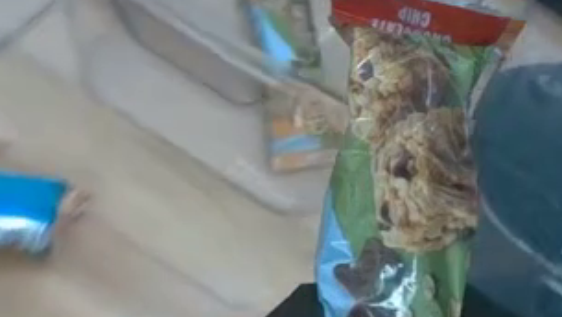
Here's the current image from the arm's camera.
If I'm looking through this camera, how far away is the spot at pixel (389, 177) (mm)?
101 millimetres

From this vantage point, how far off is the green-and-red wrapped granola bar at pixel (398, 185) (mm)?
100 millimetres

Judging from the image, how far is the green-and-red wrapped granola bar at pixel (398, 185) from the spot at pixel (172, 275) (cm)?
18.9 centimetres

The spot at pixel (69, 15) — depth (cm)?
33.1 centimetres

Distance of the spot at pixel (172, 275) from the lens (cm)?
26.9 centimetres

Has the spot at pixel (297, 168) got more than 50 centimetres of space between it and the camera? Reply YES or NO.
NO

